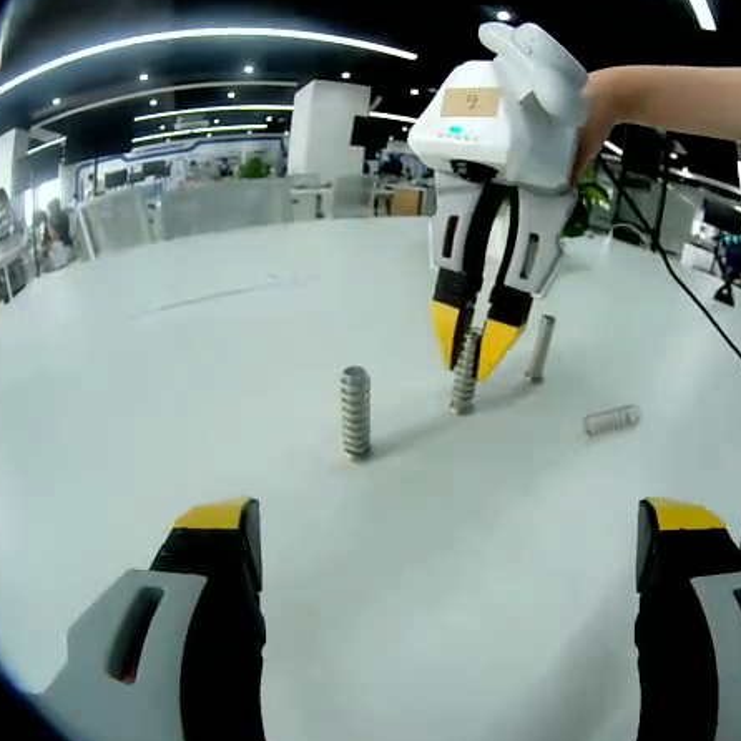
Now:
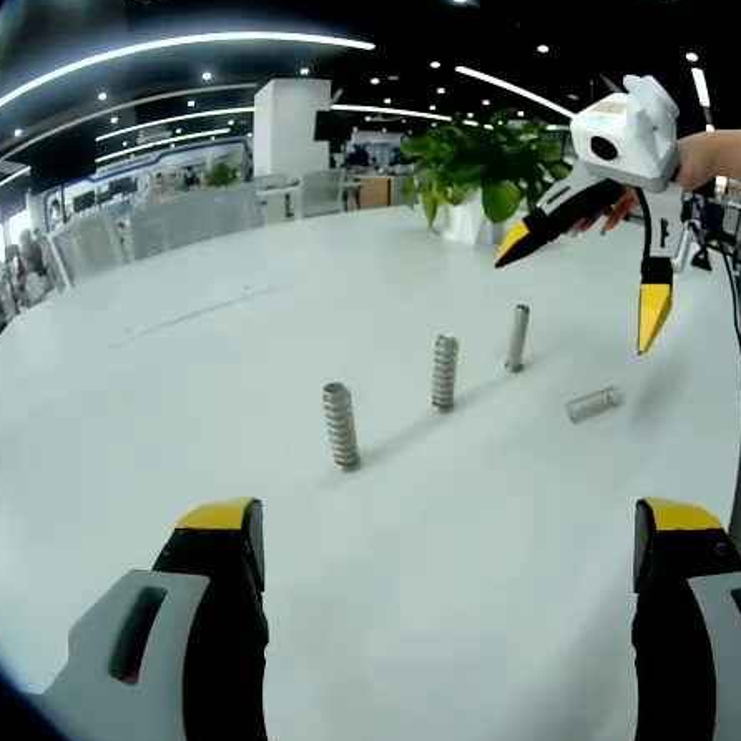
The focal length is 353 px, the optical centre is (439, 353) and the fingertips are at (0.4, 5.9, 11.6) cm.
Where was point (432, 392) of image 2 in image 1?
[452, 396]
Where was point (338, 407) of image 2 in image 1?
[355, 392]
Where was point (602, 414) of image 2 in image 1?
[618, 431]
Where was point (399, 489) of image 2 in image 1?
[409, 484]
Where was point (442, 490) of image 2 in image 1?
[453, 490]
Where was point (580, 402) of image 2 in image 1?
[598, 417]
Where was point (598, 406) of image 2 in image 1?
[616, 423]
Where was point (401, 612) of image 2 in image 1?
[401, 610]
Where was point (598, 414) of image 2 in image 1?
[614, 430]
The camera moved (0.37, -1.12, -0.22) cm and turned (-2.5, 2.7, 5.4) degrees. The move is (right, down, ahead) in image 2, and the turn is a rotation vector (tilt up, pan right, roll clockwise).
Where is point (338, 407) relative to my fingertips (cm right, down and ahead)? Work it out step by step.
Match in image 1: (355, 392)
Lens distortion: small
Corrected for the turn = (355, 392) rotated by (2.5, -2.7, -5.4) degrees = (341, 385)
Parallax in y = 385 - 407 = -22 px
Pixels from centre = 385 - 353 = 32 px
Depth = (focal length · move down - pixels from centre · move ahead) / parallax = (353 · (-1.12) - 32 · (-0.22)) / (-22) = (-395.36 - (-7.04)) / (-22) = -388.32 / (-22) = 17.7 cm
Right of the camera ≈ -5.3 cm
Down from the camera ≈ 2.8 cm
Offset = (right, down, depth) - fingertips = (-5.3, 2.8, 17.7) - (0.4, 5.9, 11.6) = (-5.7, -3.1, 6.1) cm
Between the fingers? no
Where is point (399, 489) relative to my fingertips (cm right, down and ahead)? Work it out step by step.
Match in image 1: (409, 484)
Lens distortion: small
Corrected for the turn = (409, 484) rotated by (2.5, -2.7, -5.4) degrees = (404, 470)
Parallax in y = 470 - 489 = -19 px
Pixels from centre = 470 - 353 = 117 px
Depth = (focal length · move down - pixels from centre · move ahead) / parallax = (353 · (-1.12) - 117 · (-0.22)) / (-19) = (-395.36 - (-25.74)) / (-19) = -369.62 / (-19) = 19.5 cm
Right of the camera ≈ -2.4 cm
Down from the camera ≈ 7.9 cm
Offset = (right, down, depth) - fingertips = (-2.4, 7.9, 19.5) - (0.4, 5.9, 11.6) = (-2.8, 2.0, 7.9) cm
Between the fingers? no
